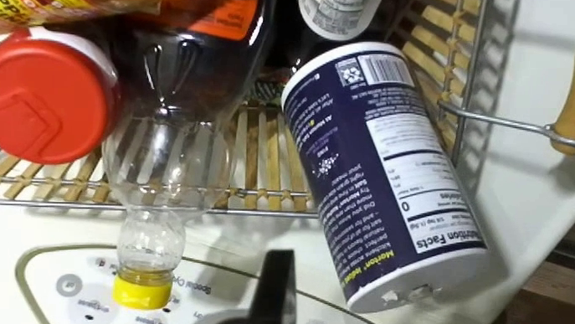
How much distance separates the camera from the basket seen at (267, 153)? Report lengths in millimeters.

About 437 millimeters

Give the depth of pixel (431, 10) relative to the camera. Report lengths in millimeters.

About 364 millimeters

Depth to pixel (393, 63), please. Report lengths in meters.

About 0.355 meters

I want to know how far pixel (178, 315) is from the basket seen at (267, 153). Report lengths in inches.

About 6.3 inches

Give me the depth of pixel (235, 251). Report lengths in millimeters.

About 539 millimeters

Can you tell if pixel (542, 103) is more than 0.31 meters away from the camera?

Yes

